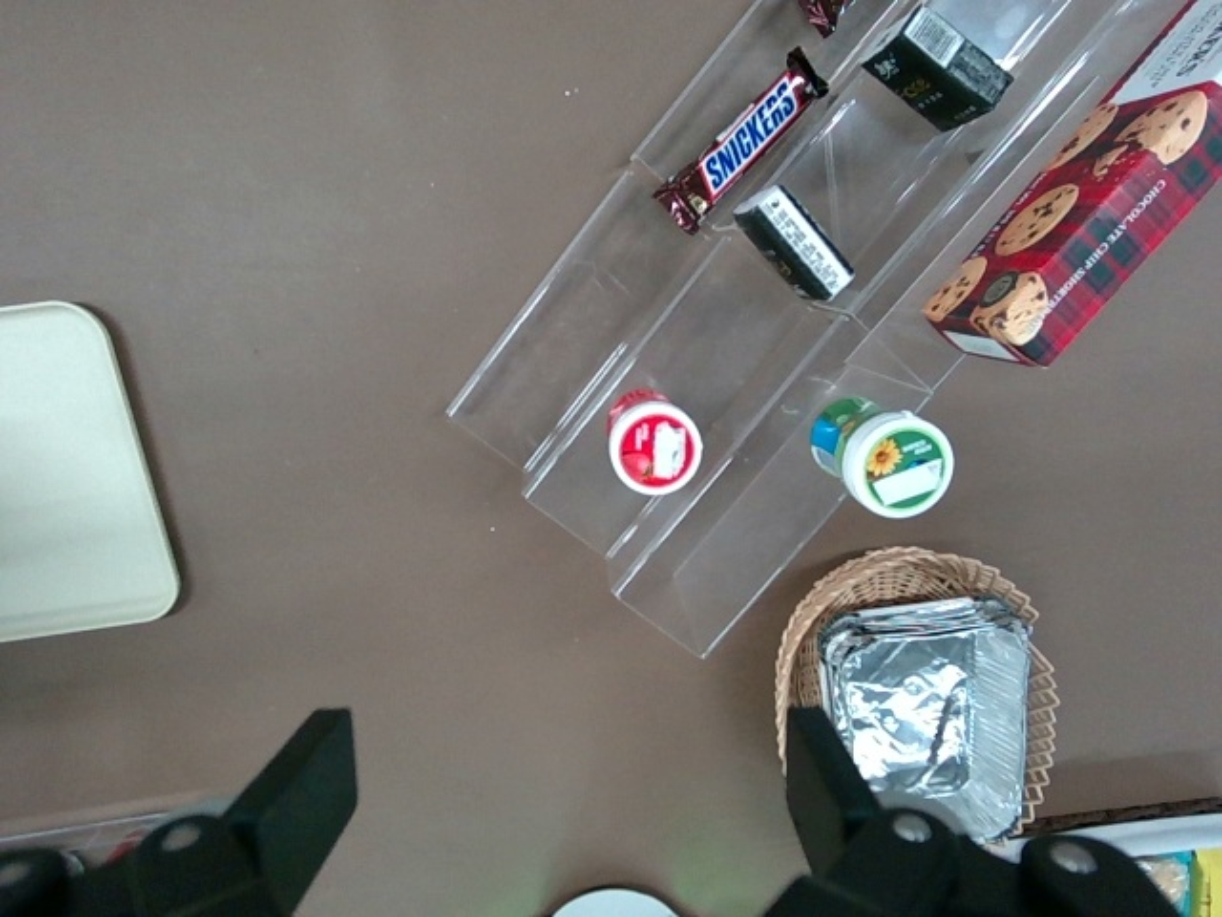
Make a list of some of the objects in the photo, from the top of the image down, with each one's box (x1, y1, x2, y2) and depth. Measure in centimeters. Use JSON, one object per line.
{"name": "clear acrylic stepped rack", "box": [449, 0, 1178, 657], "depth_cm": 58.4}
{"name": "chocolate bar", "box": [653, 48, 829, 235], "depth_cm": 49.1}
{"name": "small black box", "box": [733, 185, 853, 300], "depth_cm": 40.1}
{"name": "white round lid", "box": [842, 411, 955, 520], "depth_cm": 37.3}
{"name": "round wicker basket", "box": [775, 548, 1060, 833], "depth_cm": 62.5}
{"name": "silver foil package", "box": [819, 598, 1029, 841], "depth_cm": 61.5}

